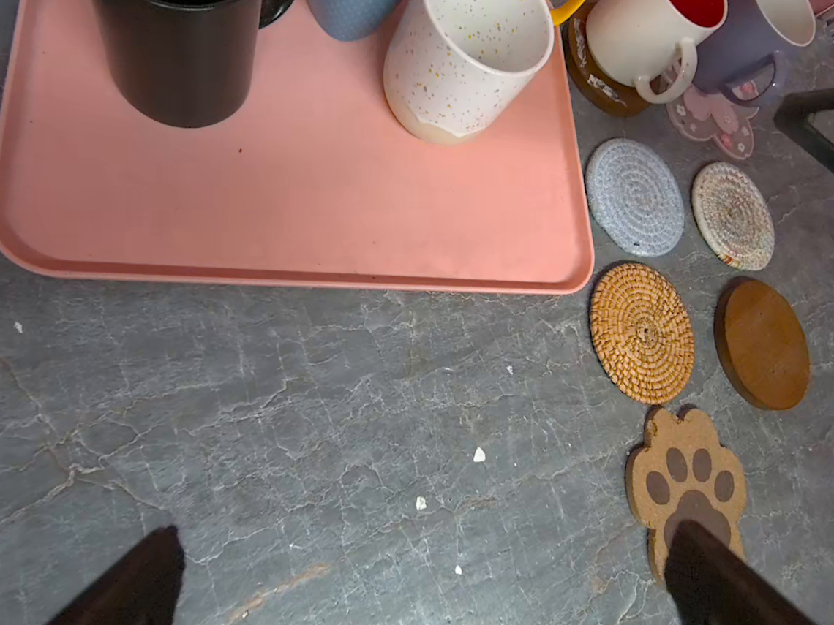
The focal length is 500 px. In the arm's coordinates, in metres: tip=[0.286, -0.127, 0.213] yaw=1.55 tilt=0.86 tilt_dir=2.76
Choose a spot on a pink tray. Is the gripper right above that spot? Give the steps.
Pink tray: pixel (301, 193)
Spot straight below the gripper: (279, 487)
Gap right in the image ~ -0.002 m
Gap up in the image ~ 0.166 m
Image right, in the arm's axes = (cos(yaw), sin(yaw)) = (cos(1.55), sin(1.55)) = (0.021, 1.000)
Image up, in the arm's axes = (-sin(yaw), cos(yaw)) = (-1.000, 0.021)
Move = gap right * image right + gap up * image up = -0.002 * (0.021, 1.000) + 0.166 * (-1.000, 0.021) = (-0.166, 0.001) m
New position = tip + move = (0.286, -0.127) + (-0.166, 0.001) = (0.120, -0.126) m
Length of the move = sqrt((-0.166)**2 + 0.001**2) = 0.166 m
Lined up (within 0.02 m)? 0.166 >= 0.02, so no
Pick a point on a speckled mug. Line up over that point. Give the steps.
Speckled mug: pixel (447, 96)
Spot straight below the gripper: (279, 487)
Gap right in the image ~ 0.073 m
Gap up in the image ~ 0.212 m
Image right, in the arm's axes = (cos(yaw), sin(yaw)) = (cos(1.55), sin(1.55)) = (0.021, 1.000)
Image up, in the arm's axes = (-sin(yaw), cos(yaw)) = (-1.000, 0.021)
Move = gap right * image right + gap up * image up = 0.073 * (0.021, 1.000) + 0.212 * (-1.000, 0.021) = (-0.210, 0.077) m
New position = tip + move = (0.286, -0.127) + (-0.210, 0.077) = (0.076, -0.050) m
Length of the move = sqrt((-0.210)**2 + 0.077**2) = 0.224 m
Lined up already (within 0.02 m)? 0.224 >= 0.02, so no
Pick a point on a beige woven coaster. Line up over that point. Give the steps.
Beige woven coaster: pixel (642, 333)
Spot straight below the gripper: (279, 487)
Gap right in the image ~ 0.274 m
Gap up in the image ~ 0.100 m
Image right, in the arm's axes = (cos(yaw), sin(yaw)) = (cos(1.55), sin(1.55)) = (0.021, 1.000)
Image up, in the arm's axes = (-sin(yaw), cos(yaw)) = (-1.000, 0.021)
Move = gap right * image right + gap up * image up = 0.274 * (0.021, 1.000) + 0.100 * (-1.000, 0.021) = (-0.094, 0.276) m
New position = tip + move = (0.286, -0.127) + (-0.094, 0.276) = (0.192, 0.149) m
Length of the move = sqrt((-0.094)**2 + 0.276**2) = 0.292 m
Lined up already (within 0.02 m)? 0.292 >= 0.02, so no
